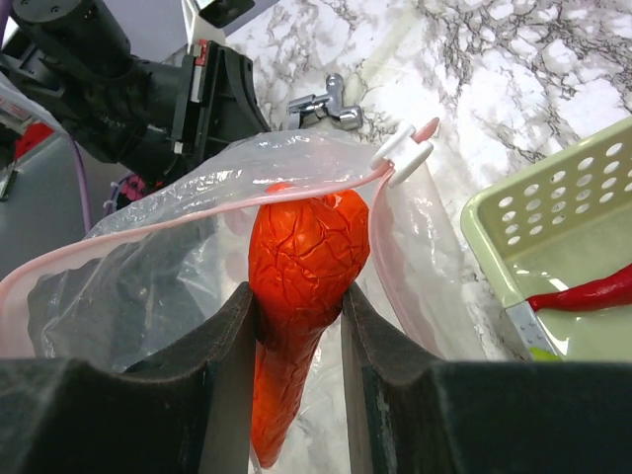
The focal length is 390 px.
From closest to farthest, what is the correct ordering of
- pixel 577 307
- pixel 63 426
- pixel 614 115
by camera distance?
pixel 63 426
pixel 577 307
pixel 614 115

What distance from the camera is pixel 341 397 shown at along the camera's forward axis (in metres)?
0.03

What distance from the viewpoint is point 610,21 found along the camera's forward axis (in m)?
0.32

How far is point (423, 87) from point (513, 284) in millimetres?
261

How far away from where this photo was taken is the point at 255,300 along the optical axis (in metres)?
0.13

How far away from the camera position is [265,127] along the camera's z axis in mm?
345

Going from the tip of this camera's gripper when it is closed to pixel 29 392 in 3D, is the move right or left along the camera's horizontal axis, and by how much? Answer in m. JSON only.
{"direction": "left", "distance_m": 0.018}

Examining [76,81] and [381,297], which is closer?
[381,297]

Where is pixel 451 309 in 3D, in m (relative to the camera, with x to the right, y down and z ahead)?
(0.094, 0.050, 0.274)

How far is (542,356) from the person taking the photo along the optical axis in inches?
6.58

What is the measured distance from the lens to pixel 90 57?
303mm

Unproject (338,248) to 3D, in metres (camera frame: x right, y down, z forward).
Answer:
(0.006, 0.003, 0.120)

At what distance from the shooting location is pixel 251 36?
0.60 meters

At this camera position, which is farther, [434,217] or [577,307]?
[434,217]

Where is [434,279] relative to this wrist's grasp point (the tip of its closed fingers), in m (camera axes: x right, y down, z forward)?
(0.091, 0.010, 0.135)

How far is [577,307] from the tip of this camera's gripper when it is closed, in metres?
0.18

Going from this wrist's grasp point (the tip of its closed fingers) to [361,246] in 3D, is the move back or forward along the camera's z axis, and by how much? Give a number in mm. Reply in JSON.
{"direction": "back", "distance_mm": 22}

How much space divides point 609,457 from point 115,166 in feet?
2.26

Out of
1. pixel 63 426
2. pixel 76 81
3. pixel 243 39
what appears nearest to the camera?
pixel 63 426

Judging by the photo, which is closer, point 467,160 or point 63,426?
point 63,426

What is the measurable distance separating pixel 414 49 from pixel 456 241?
23.5cm

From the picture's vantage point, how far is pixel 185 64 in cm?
31.9

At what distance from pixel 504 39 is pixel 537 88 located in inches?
2.87

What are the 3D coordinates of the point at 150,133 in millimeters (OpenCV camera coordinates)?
(-209, -131, 480)

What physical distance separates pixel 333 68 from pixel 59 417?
0.49 metres

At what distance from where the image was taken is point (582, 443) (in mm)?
30

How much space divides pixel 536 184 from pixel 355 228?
142mm
